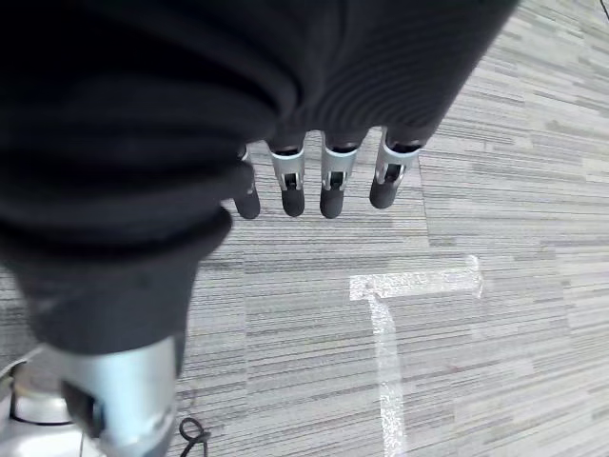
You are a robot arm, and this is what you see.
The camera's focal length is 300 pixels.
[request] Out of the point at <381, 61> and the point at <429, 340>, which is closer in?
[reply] point at <381, 61>
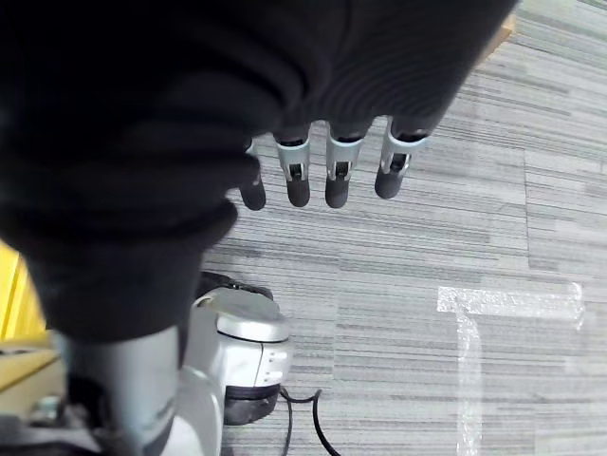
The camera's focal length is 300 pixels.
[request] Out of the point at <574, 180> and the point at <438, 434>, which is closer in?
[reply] point at <438, 434>
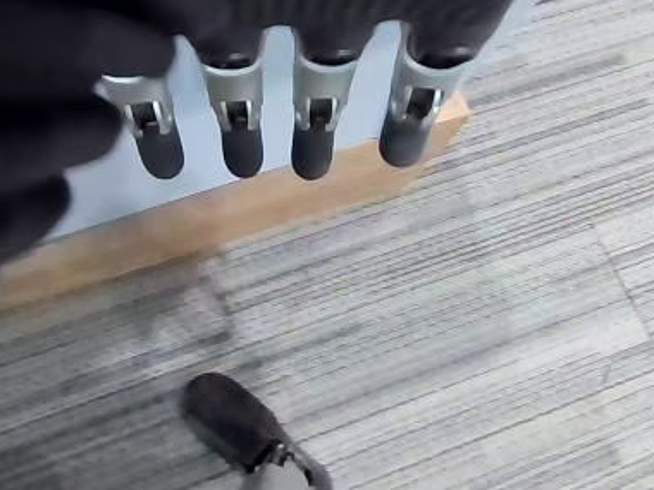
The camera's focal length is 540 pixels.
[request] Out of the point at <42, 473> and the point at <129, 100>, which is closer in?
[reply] point at <129, 100>
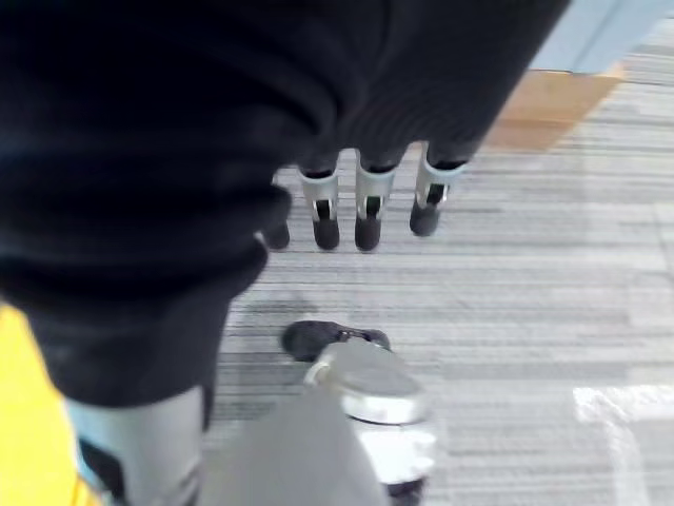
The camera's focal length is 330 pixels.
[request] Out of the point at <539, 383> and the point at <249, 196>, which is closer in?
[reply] point at <249, 196>
